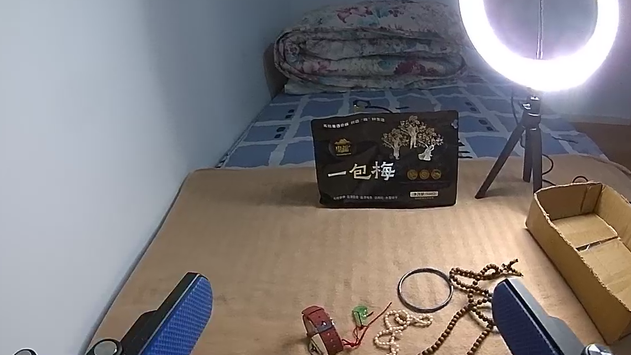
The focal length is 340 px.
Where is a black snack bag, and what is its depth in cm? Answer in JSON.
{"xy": [385, 162], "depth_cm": 55.9}
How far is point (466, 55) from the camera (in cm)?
116.0
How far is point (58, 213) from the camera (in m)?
0.32
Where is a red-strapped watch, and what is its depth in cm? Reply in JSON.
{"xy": [323, 332], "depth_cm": 31.5}
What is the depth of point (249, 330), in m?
0.37
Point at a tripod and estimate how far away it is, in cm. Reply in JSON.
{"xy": [538, 7], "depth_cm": 39.3}
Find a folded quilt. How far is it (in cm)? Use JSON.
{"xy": [370, 46], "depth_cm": 115.6}
